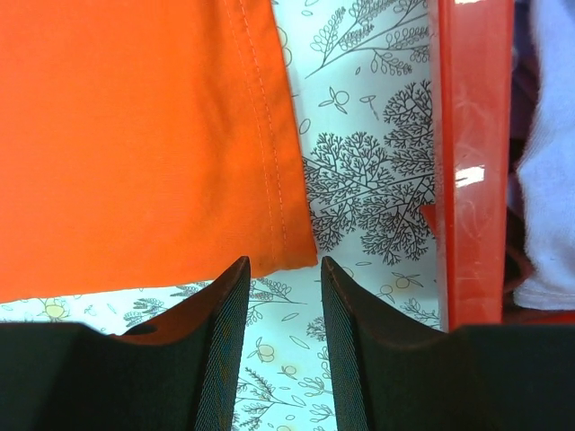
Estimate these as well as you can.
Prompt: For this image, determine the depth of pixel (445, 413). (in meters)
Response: 0.038 m or so.

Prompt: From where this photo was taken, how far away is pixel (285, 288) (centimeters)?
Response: Pixel (285, 288) sits about 19.1 cm away.

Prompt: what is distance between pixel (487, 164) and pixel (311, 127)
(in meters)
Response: 0.090 m

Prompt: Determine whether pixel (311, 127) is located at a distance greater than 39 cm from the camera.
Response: Nope.

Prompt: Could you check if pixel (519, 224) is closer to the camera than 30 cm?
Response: Yep.

